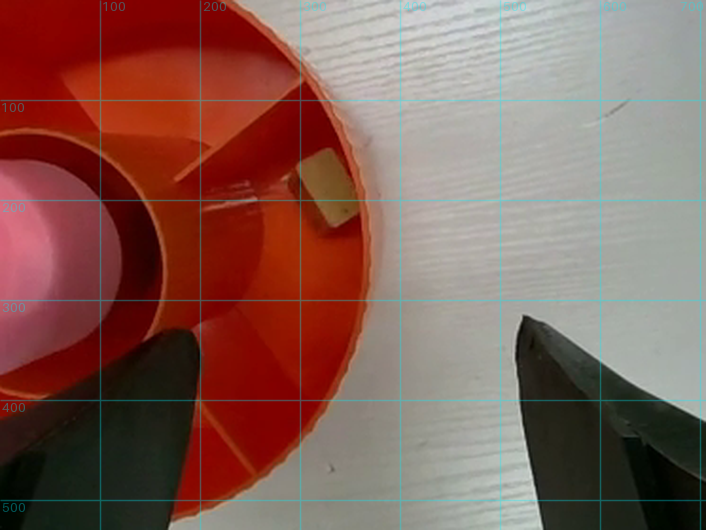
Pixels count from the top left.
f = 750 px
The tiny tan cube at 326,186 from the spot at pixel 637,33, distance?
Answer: 12.7cm
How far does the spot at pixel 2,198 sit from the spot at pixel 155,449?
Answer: 5.5cm
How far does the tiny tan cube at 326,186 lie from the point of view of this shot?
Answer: 23.6cm
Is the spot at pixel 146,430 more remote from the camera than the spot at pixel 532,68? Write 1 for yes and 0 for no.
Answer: 0
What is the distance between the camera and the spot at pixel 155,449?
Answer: 12.3cm
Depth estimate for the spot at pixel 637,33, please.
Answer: 26.1cm
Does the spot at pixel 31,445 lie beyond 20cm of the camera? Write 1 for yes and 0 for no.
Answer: 0
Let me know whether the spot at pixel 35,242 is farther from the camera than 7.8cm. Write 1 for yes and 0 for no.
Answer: 1
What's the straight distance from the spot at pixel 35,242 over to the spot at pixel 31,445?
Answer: 6.0cm
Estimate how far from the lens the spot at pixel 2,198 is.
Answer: 13.7cm
